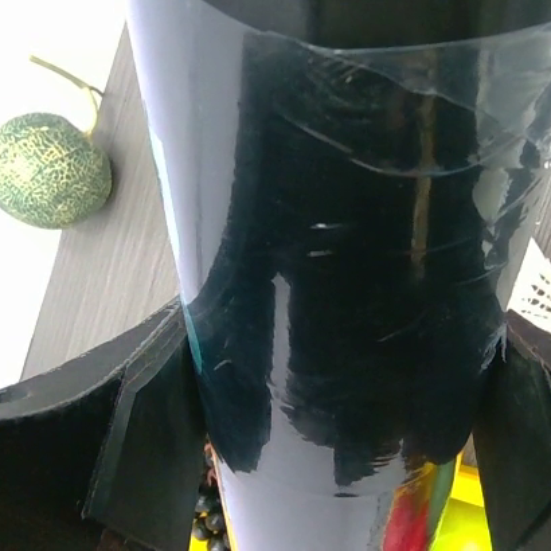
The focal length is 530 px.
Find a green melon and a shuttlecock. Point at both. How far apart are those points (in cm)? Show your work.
Green melon: at (45, 171), depth: about 49.7 cm
Shuttlecock: at (546, 299), depth: about 29.7 cm
Gap in the image plane: about 41.2 cm
Depth gap = 49.7 - 29.7 = 20.0 cm
Total distance = sqrt(gap in the image plane^2 + depth gap^2) = sqrt(41.2^2 + 20.0^2) = 45.8 cm
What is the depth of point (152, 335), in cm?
10.3
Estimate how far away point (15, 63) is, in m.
0.559
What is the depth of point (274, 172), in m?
0.066
